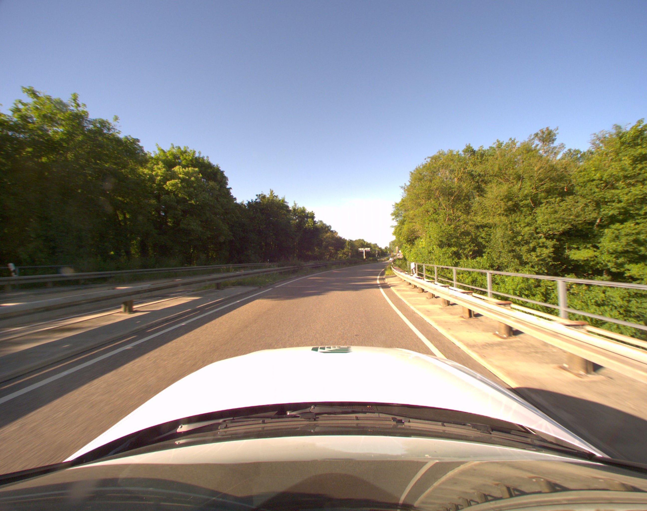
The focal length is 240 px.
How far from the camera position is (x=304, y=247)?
4976cm

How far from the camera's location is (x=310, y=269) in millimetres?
22677

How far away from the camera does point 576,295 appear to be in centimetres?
1123

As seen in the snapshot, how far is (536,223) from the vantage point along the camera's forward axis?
1424cm

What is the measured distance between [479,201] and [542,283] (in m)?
6.29

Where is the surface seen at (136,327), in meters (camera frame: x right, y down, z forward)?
(-3.75, 1.43, 4.74)

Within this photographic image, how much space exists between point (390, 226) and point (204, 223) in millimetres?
24544

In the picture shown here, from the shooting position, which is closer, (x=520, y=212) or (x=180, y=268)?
(x=520, y=212)

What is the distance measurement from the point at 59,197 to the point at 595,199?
28.6m

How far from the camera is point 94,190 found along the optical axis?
46.2ft

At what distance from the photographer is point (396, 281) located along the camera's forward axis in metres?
14.4

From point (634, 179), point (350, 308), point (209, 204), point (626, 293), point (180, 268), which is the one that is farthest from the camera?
point (209, 204)

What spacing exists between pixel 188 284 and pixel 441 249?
15.8 meters

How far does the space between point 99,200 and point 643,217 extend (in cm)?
2948

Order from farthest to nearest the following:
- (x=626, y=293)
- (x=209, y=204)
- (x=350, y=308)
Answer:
1. (x=209, y=204)
2. (x=626, y=293)
3. (x=350, y=308)

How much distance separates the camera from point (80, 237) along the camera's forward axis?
1438 centimetres

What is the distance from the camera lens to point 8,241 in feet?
43.2

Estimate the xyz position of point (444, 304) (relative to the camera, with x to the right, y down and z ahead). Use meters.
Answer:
(3.35, 1.42, 6.95)

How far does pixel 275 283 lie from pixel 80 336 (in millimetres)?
9100

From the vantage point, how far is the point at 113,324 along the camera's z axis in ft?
16.0

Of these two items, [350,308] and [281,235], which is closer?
[350,308]

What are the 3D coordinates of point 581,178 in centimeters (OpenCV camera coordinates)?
(1320, -392, 1262)

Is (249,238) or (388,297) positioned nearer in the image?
(388,297)
